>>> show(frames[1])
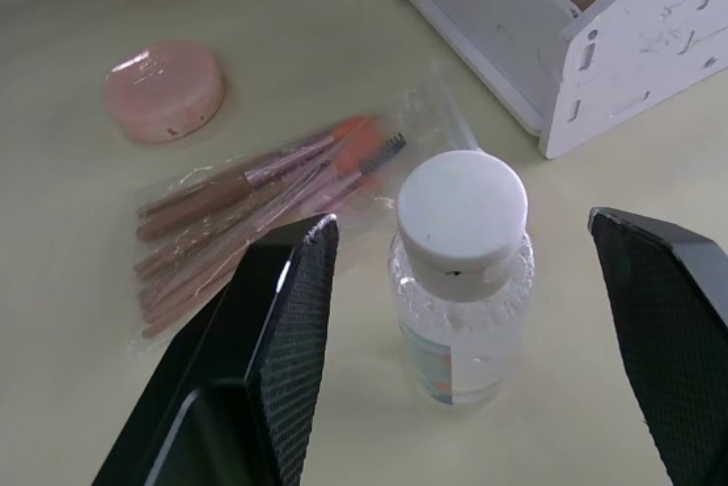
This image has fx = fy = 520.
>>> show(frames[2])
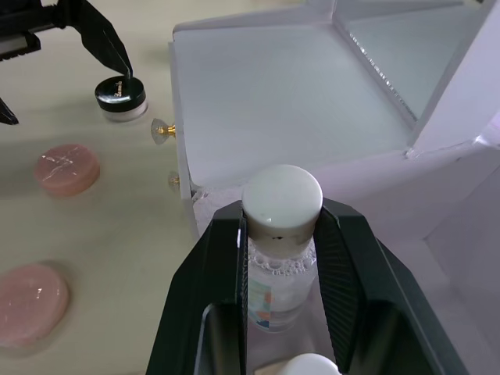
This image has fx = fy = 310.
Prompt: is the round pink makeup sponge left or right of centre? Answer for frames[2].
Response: Left

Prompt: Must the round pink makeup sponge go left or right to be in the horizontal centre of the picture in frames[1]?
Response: Right

